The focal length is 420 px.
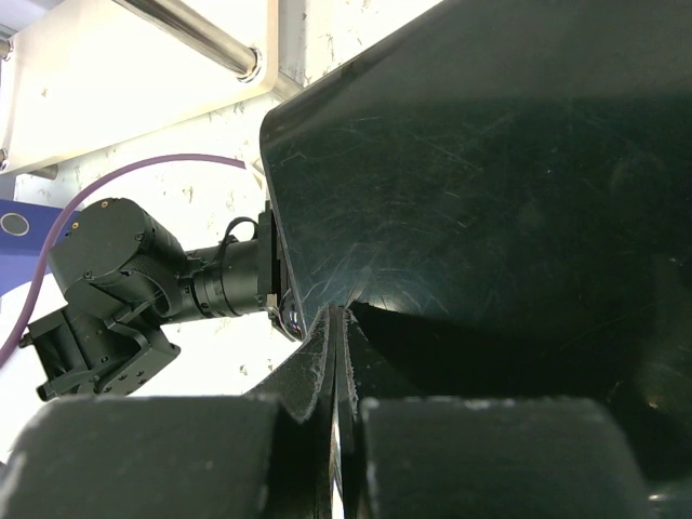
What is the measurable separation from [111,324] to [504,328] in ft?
0.828

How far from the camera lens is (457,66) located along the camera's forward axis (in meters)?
0.137

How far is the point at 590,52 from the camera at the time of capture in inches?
4.63

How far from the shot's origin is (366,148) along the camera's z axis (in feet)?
0.498

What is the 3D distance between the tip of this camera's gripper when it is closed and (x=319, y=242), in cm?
3.1

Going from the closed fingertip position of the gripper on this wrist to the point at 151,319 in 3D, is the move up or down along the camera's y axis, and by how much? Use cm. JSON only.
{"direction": "down", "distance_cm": 2.3}

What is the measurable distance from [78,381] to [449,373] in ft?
0.858

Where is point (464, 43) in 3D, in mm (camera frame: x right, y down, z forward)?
(39, -71, 136)

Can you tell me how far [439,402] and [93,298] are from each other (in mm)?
276

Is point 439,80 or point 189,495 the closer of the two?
point 189,495

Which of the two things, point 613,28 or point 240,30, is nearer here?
point 613,28

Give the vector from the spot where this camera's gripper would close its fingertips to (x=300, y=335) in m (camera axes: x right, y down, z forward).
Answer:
(-0.030, 0.033, 0.148)

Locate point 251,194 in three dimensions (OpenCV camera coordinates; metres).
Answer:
(-0.096, -0.067, 0.426)

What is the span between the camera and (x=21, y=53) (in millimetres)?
570

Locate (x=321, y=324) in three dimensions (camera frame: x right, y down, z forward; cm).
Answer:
(-0.7, 2.0, 12.7)

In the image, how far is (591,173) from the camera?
0.116 metres

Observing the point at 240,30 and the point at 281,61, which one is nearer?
the point at 240,30

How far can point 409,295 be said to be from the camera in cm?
14.1

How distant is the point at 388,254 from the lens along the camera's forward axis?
0.477ft

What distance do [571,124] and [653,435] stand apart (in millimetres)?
86

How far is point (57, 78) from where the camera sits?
1.689 ft

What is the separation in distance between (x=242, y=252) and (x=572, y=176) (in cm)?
23.1

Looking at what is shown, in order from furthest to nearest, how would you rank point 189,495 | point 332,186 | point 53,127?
point 53,127 → point 332,186 → point 189,495

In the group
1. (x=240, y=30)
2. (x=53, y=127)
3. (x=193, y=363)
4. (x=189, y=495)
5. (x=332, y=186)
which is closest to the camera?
(x=189, y=495)

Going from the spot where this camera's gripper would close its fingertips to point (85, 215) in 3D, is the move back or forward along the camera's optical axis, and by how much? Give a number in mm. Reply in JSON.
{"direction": "forward", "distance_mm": 107}

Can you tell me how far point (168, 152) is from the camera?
498 mm

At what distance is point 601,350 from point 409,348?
0.182ft
